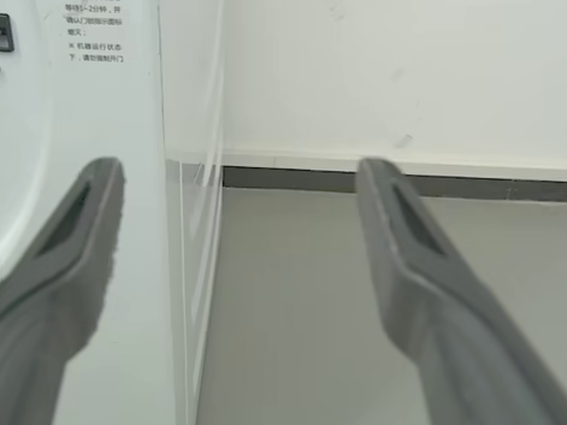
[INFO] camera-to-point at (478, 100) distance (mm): 979
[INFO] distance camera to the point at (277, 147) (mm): 1041
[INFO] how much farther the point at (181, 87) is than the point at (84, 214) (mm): 296
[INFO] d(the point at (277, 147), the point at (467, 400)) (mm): 978
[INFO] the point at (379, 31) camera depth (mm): 918
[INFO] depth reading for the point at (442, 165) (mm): 1042
